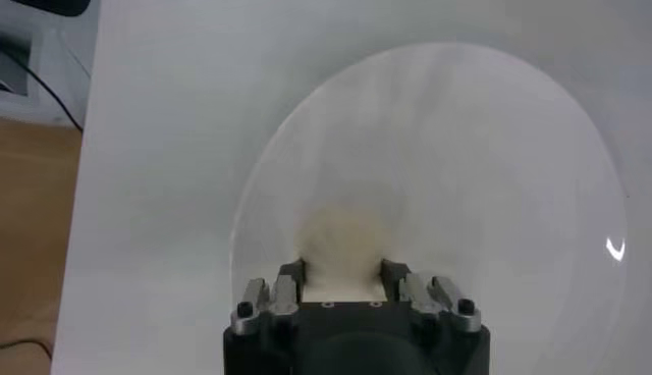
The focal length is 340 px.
closer: the white plate seen at (489,154) or the spot at pixel (172,73): The spot at pixel (172,73)
distance camera to the spot at pixel (374,271): 26.5 cm
camera-to-spot at pixel (63,175) distance: 80.3 cm
the spot at pixel (518,291) farther than the spot at pixel (139,275) by: 5.0 cm
camera range to the spot at pixel (472,283): 27.1 cm
estimated depth of the spot at pixel (347,245): 26.3 cm
Euclidean the white plate seen at (489,154)–the spot at pixel (374,271): 12.8 cm
spatial distance the spot at pixel (172,73) to the spot at pixel (63,175): 79.0 cm
